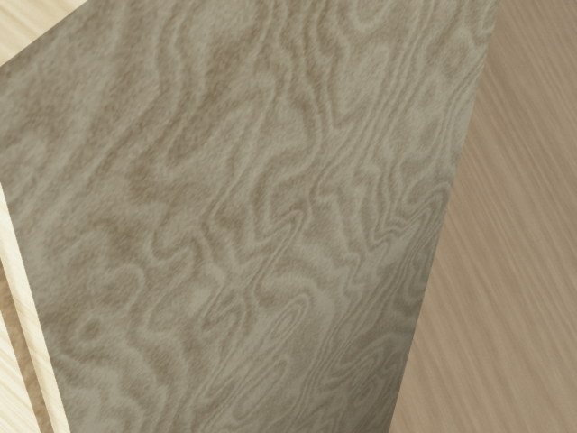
The 3D distance between the point at [403, 267] and the point at [128, 225] comes to 21cm.
The extra depth of the point at [412, 372] over the point at [20, 95] is 68cm.
The point at [403, 267] appears at a camera distance of 46cm.
